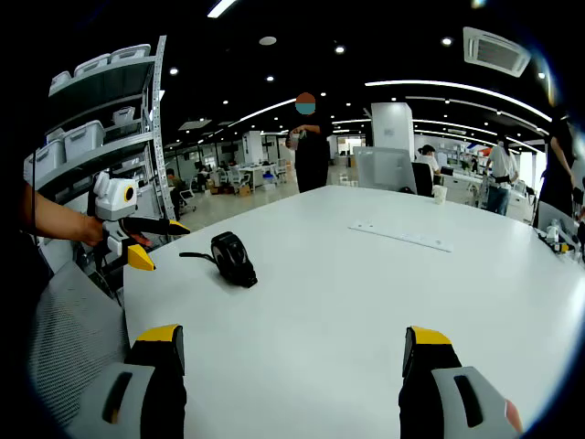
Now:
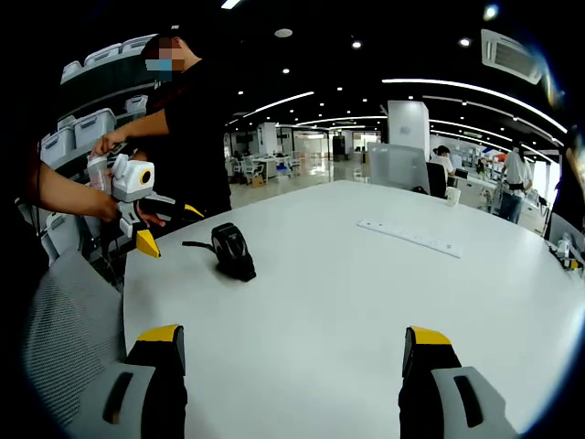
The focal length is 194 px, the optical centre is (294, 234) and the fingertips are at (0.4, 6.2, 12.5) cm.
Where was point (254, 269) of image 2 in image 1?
[255, 276]
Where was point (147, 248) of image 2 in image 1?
[140, 262]
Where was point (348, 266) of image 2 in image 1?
[345, 267]
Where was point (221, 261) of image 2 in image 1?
[221, 269]
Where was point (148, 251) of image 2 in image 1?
[141, 266]
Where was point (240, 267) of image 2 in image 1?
[242, 274]
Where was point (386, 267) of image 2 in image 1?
[380, 265]
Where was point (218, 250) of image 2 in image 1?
[218, 258]
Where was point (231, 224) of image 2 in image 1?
[230, 233]
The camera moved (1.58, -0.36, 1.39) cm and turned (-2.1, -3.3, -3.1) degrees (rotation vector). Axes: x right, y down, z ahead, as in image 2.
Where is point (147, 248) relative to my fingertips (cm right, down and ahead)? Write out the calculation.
Match in image 1: (140, 262)
Lens distortion: too large to triangulate
Depth by eye: about 21.8 cm
Right of the camera: about -20.9 cm
Down from the camera: about 2.0 cm
Offset = (right, down, depth) - fingertips = (-20.9, 2.0, 21.8) - (0.4, 6.2, 12.5) = (-21.3, -4.2, 9.3) cm
Between the fingers? no
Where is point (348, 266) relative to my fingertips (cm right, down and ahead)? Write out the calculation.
Match in image 1: (345, 267)
Lens distortion: small
With the camera's turn undone = (345, 267) rotated by (2.1, 3.3, 3.1) degrees = (355, 263)
Parallax in x = 355 - 348 = 7 px, too small to triangulate
Depth by eye: about 33.3 cm
Right of the camera: about 9.7 cm
Down from the camera: about 5.8 cm
Offset = (right, down, depth) - fingertips = (9.7, 5.8, 33.3) - (0.4, 6.2, 12.5) = (9.3, -0.4, 20.8) cm
Between the fingers? no
